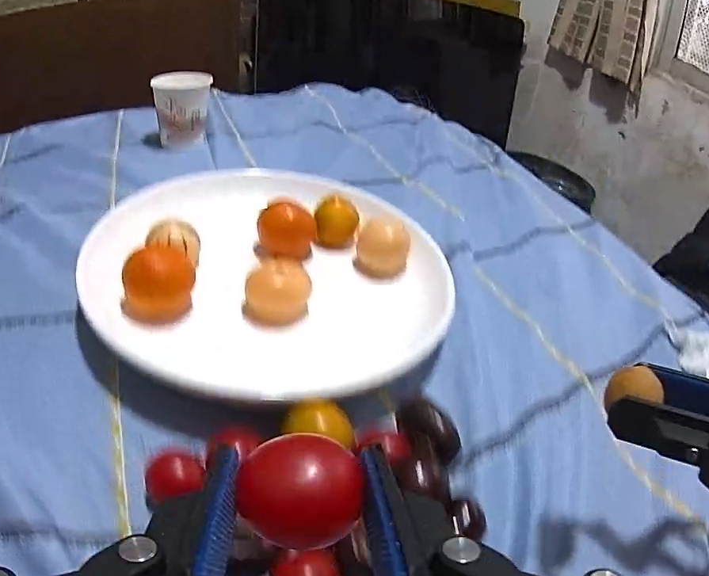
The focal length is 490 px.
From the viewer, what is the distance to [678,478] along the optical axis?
254mm

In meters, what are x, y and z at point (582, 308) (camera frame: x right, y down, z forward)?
(0.201, 0.014, 0.394)

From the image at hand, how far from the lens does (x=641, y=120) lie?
135.4 cm

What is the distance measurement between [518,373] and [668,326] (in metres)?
0.17

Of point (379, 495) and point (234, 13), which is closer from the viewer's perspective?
point (379, 495)

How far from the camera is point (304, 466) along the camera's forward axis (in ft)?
0.34

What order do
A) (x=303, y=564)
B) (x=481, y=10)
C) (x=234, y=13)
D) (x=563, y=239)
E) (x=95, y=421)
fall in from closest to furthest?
(x=303, y=564), (x=95, y=421), (x=563, y=239), (x=234, y=13), (x=481, y=10)

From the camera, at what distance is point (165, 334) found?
28.5cm

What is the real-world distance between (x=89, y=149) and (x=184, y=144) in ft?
0.40

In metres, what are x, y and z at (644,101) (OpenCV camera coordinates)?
(0.969, -0.632, 1.325)

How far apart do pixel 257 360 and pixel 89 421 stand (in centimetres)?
10.6

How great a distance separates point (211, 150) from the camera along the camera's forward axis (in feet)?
1.82

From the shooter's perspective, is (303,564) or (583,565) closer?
(303,564)

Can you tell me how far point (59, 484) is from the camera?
19.8 centimetres

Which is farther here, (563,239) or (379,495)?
(563,239)

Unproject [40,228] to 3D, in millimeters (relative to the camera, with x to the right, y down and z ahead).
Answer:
(-279, -61, 371)

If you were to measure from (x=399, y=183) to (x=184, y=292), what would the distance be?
12.47 inches

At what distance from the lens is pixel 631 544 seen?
219mm

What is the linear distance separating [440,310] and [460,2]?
5.014ft

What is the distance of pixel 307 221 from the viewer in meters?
0.36

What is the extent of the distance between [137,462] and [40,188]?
363 mm

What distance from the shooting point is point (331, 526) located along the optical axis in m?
0.10

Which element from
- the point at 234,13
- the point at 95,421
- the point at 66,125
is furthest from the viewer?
the point at 234,13
